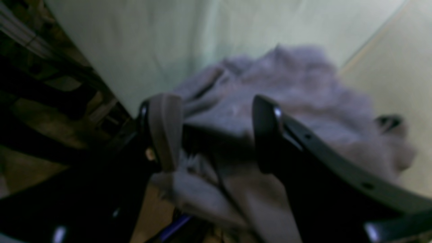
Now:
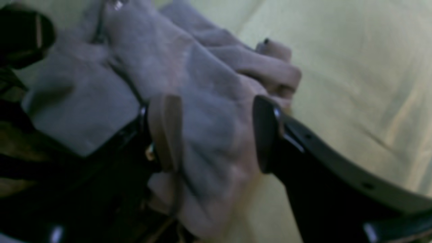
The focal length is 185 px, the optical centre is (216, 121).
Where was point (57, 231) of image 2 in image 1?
on the gripper
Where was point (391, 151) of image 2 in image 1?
out of view
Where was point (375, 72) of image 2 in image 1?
out of view
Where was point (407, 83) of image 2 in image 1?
out of view
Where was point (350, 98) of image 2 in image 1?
out of view
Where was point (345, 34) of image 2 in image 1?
out of view
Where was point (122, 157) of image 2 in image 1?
on the gripper
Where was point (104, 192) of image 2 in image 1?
on the gripper
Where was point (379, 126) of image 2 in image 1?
out of view
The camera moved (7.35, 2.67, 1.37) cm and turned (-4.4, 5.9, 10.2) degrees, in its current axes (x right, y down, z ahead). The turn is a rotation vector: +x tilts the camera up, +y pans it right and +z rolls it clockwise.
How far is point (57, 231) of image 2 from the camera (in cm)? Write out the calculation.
In image 1: it moves with the camera, so can't triangulate
Estimated depth ≈ 4.4 cm
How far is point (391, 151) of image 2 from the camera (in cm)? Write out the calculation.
In image 1: out of view, so can't triangulate
Estimated depth ≈ 17.6 cm
